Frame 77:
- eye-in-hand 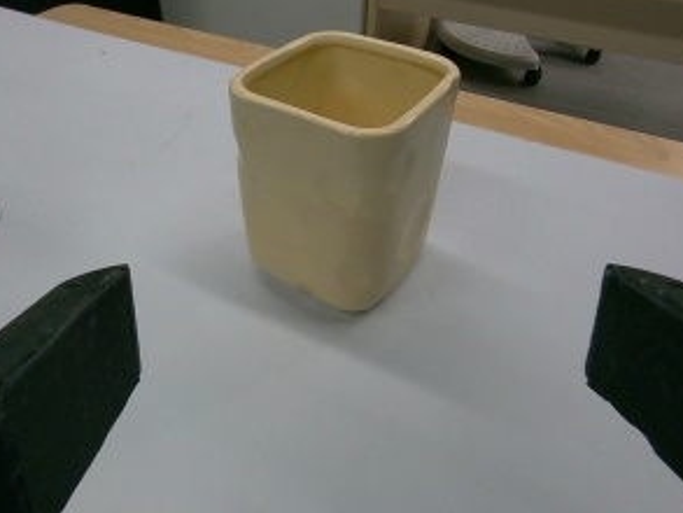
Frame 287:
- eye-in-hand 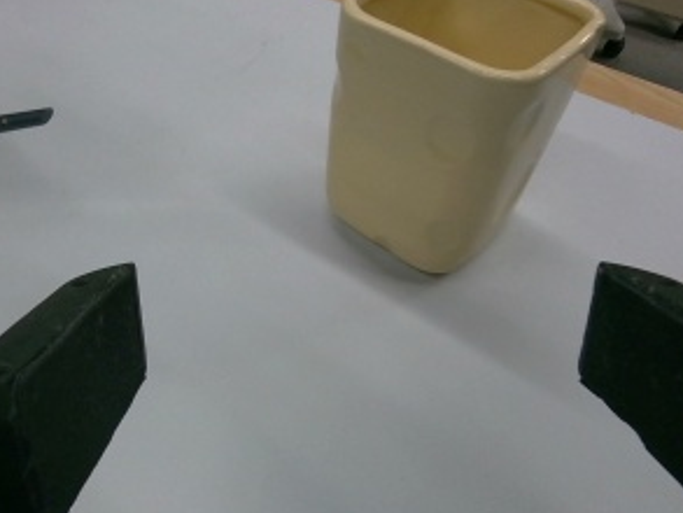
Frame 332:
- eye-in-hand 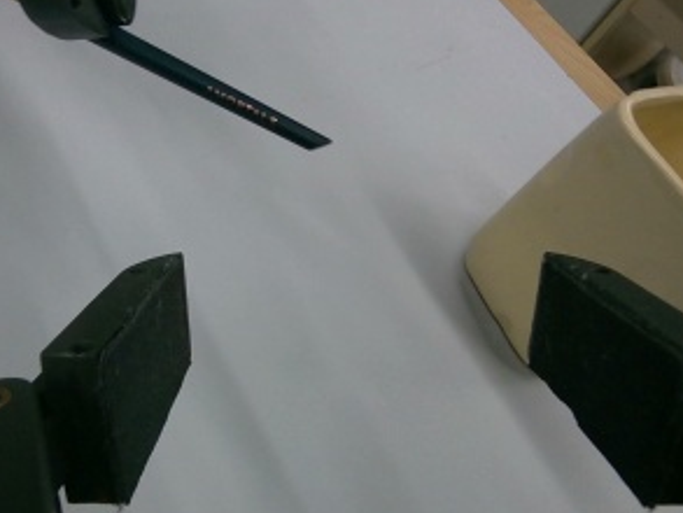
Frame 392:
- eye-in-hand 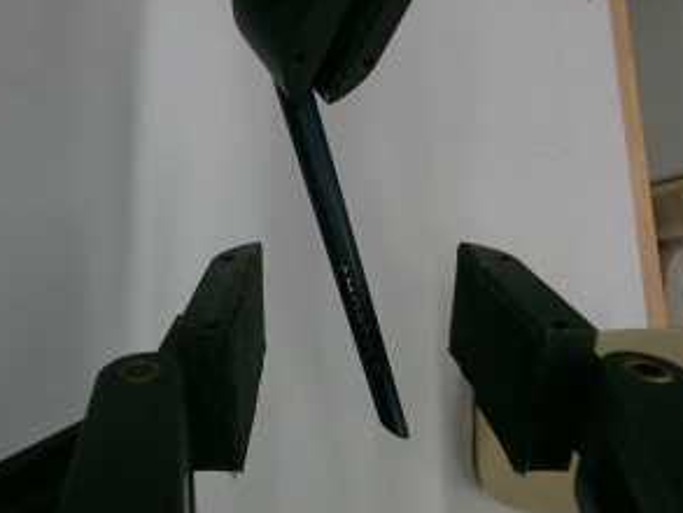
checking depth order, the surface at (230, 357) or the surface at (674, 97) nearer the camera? the surface at (230, 357)
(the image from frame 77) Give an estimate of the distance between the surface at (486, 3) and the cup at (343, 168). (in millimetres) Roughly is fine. 1368 mm
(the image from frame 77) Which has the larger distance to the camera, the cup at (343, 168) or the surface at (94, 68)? the surface at (94, 68)
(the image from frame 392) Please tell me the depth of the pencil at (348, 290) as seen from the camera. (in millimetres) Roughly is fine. 108 mm
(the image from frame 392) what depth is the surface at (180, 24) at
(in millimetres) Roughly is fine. 191 mm
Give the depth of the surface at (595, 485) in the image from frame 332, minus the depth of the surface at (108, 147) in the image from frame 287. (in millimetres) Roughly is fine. -58 mm
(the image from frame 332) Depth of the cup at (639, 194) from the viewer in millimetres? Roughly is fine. 175 mm
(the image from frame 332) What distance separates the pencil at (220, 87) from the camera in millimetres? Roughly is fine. 140 mm
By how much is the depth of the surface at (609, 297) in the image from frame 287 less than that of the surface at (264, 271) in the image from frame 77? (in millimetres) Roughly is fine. 188 mm
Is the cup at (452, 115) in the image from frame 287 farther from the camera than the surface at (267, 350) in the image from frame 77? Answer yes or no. no
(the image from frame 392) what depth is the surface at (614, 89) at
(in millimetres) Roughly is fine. 437 mm
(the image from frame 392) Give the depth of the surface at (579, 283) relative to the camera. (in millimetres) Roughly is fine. 346 mm
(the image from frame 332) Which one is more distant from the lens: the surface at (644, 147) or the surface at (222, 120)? the surface at (222, 120)
